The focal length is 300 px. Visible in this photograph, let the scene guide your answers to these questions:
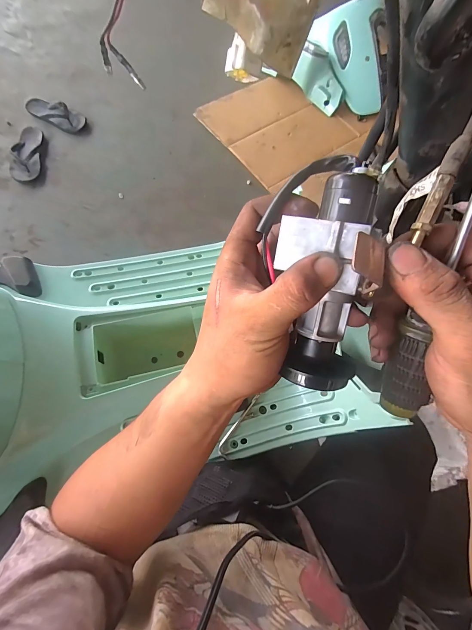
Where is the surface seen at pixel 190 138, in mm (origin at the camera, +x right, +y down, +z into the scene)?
(-178, -683, 1153)

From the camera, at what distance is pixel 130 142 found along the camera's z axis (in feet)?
3.73

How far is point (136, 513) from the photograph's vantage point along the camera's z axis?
0.795 feet

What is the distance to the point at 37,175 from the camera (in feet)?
3.52

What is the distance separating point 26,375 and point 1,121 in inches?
50.22

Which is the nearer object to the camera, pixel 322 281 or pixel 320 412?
pixel 322 281

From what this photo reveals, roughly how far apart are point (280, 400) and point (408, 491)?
211 mm

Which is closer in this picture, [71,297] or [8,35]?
[71,297]

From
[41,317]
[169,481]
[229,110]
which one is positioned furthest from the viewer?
[229,110]

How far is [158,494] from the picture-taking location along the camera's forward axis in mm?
234

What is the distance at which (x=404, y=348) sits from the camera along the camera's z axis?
6.98 inches

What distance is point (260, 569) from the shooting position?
0.979 feet

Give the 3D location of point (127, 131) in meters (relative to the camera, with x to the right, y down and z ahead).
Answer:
(-0.420, -0.711, 1.155)

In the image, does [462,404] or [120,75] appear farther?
[120,75]

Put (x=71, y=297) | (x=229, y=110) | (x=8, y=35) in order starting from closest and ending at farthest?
(x=71, y=297), (x=229, y=110), (x=8, y=35)

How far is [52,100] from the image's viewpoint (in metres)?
1.21

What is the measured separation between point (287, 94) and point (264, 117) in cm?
13.9

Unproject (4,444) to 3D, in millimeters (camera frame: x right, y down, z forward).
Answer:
(-292, 163, 376)

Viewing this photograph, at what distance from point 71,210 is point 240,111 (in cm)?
76.9

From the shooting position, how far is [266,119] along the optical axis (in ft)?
3.91

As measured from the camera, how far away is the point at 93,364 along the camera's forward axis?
1.464 feet

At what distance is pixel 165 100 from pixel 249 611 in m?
1.50

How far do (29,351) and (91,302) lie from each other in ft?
0.46
